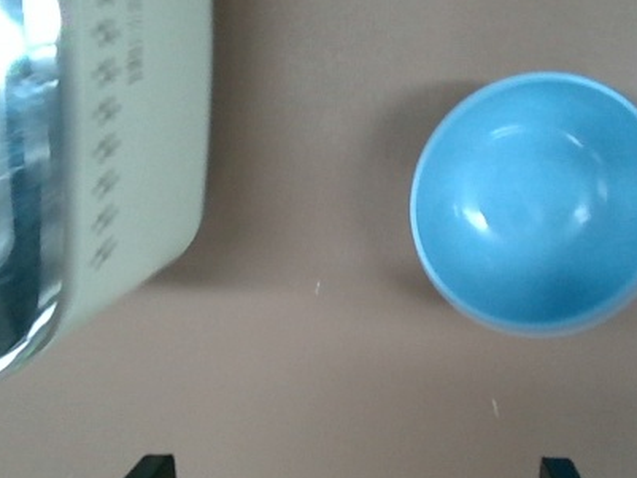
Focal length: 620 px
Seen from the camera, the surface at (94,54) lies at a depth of 8.5 inches.
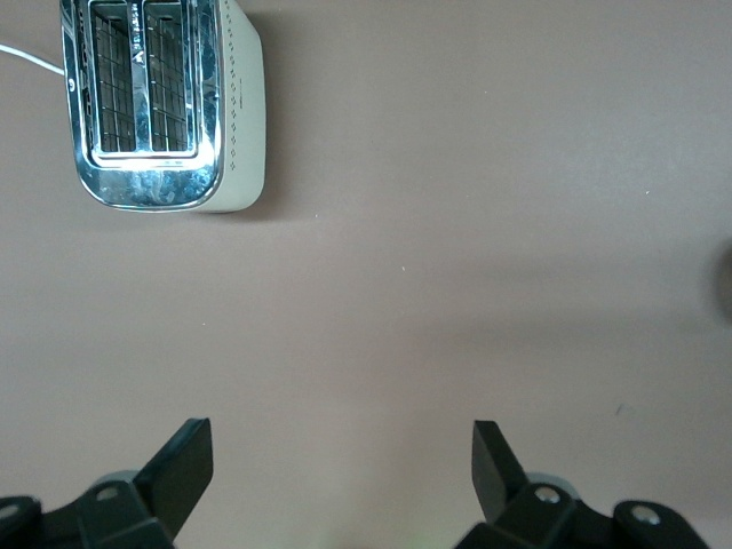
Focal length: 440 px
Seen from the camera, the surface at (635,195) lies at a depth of 23.1 inches.
